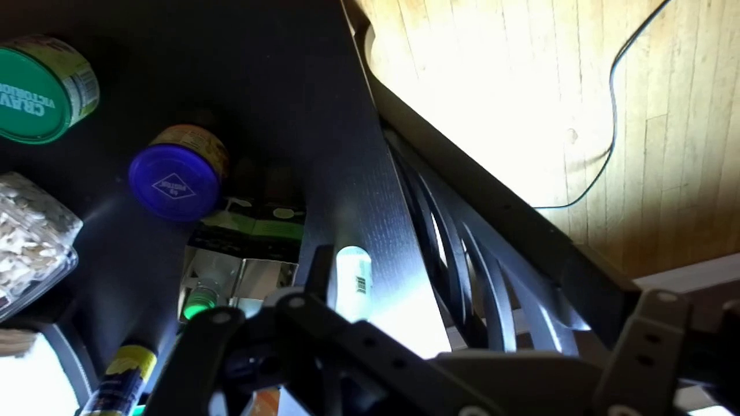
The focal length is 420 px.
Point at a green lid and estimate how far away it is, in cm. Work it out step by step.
Pixel: (31, 97)
Edges: (35, 59), (35, 143)
Apparent size = 143 - 59 = 84 px
Physical size ≈ 8.0 cm
Distance = focal length * physical size / apparent size = 420 * 8.0 / 84 = 40.0 cm
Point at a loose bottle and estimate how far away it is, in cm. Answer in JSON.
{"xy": [354, 281], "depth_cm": 57.4}
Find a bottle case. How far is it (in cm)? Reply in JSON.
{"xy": [255, 231], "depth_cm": 46.1}
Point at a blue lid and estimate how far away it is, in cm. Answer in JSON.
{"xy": [175, 182], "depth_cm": 43.2}
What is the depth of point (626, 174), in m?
1.53
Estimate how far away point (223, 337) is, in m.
0.10
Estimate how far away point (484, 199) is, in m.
0.32
